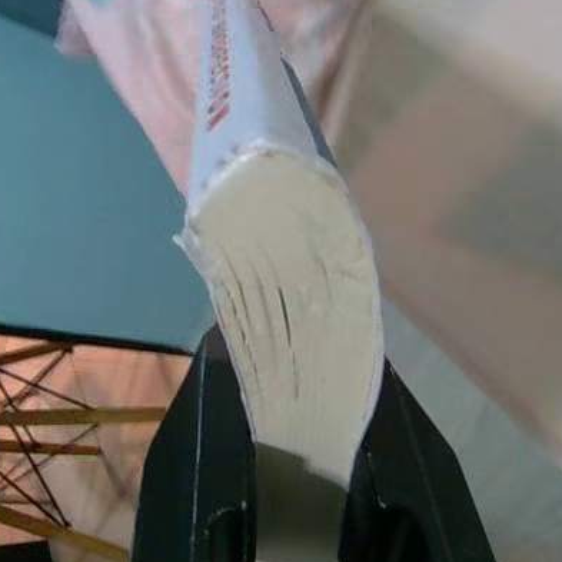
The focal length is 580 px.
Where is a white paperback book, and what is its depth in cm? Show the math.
Position in the image: (273, 235)
Edge pixels: (209, 289), (372, 256)
Span in the image = sqrt((372 - 209)^2 + (289 - 256)^2) = 166 px
Actual span: about 1.8 cm
Distance from the camera = focal length * actual span / span in the image = 580 * 1.8 / 166 = 6.3 cm
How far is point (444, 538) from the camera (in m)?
0.063
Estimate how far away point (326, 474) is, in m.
0.071
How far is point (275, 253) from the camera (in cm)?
6.3
